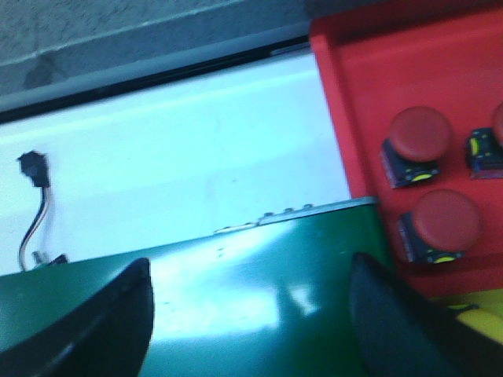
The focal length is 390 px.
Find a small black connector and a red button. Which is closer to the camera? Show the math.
Small black connector: pixel (34, 162), depth ≈ 38.5 cm
Red button: pixel (420, 135), depth ≈ 24.8 cm
Compare the depths: 24.8 < 38.5
Answer: red button
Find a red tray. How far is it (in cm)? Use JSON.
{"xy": [441, 63], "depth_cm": 33.7}
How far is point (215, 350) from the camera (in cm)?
24.5
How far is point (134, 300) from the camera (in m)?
0.096
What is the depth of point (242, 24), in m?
0.313
